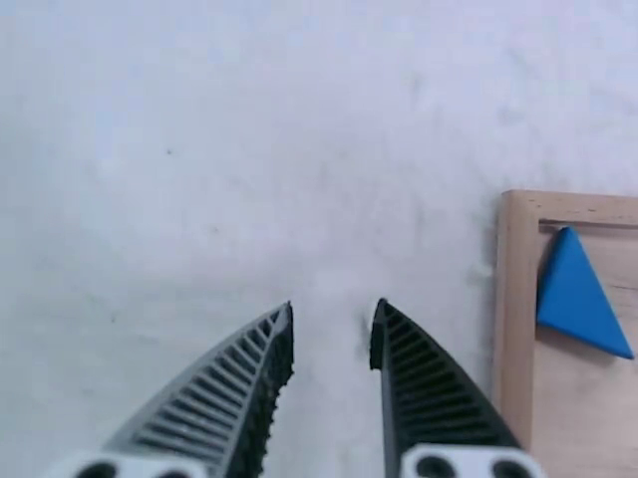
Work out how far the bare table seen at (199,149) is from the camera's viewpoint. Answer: Somewhere near 159 mm.
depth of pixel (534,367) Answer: About 152 mm from the camera.
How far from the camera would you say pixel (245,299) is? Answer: Its depth is about 155 mm.
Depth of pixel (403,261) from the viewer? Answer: Around 156 mm.
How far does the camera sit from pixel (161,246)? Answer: Pixel (161,246) sits about 157 mm away.
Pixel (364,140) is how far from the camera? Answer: I'd estimate 159 mm.
